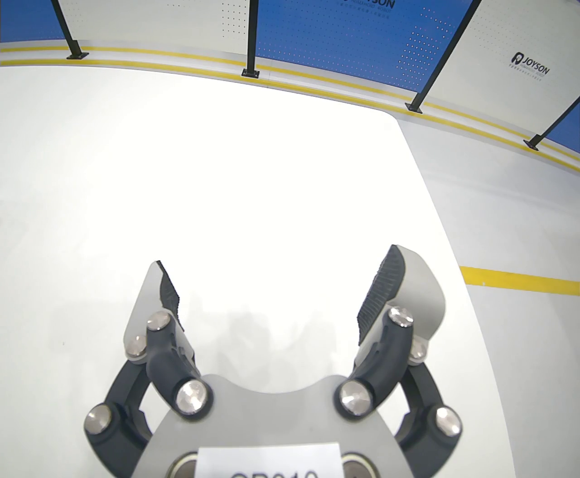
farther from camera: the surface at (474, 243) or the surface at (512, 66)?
The farther one is the surface at (512, 66).

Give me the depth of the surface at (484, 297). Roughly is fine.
The surface at (484, 297) sits about 92 cm away.

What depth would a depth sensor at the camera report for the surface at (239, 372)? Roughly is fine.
I'd say 16 cm.

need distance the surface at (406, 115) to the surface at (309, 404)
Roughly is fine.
Approximately 251 cm.

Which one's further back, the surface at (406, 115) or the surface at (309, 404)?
My answer is the surface at (406, 115).

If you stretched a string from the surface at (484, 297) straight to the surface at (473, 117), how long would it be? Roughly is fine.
Around 213 cm, point to point.

